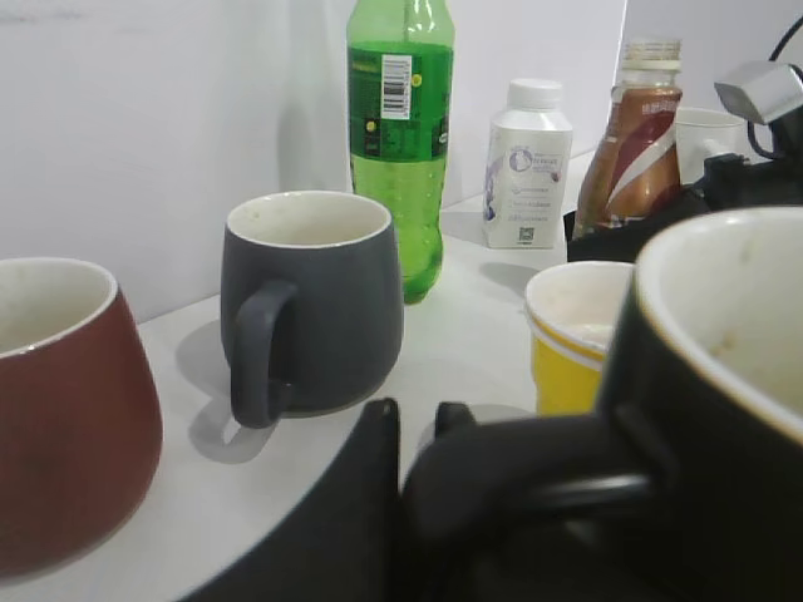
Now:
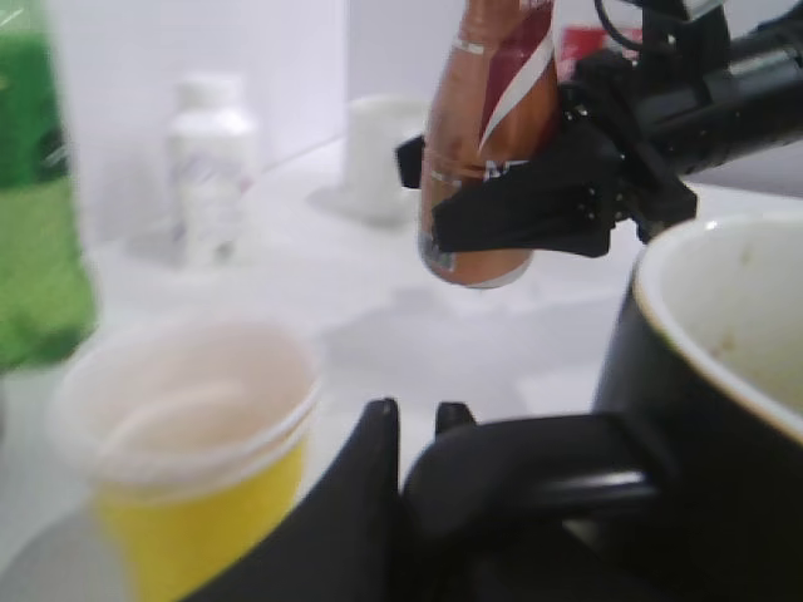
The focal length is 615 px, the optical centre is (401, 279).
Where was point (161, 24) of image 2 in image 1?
[485, 36]
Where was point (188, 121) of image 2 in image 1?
[514, 117]
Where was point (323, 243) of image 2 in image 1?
hidden
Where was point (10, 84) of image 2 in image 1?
[421, 82]
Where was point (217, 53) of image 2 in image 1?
[521, 61]
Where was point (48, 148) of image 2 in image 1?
[441, 130]
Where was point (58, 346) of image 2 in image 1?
[414, 293]
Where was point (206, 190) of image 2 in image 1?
[523, 178]
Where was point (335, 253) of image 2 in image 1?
hidden
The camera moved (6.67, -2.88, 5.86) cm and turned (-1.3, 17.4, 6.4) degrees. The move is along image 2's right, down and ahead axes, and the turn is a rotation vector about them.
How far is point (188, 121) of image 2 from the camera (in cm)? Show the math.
Same point in image 1: (514, 117)
Lens distortion: small
Without the rotation = (514, 117) rotated by (1.3, -17.4, -6.4) degrees = (306, 102)
Disparity in x = 306 - 188 = 118 px
Pixels from centre = 306 - 401 = -95 px
Depth = (focal length * move right - pixels from centre * move ahead) / disparity = (615 * 6.67 - (-95) * 5.86) / 118 = (4102.05 - (-556.7)) / 118 = 4658.75 / 118 = 39.5 cm
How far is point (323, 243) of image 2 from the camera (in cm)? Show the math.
Same point in image 1: hidden, so can't triangulate
Depth ≈ 47.3 cm
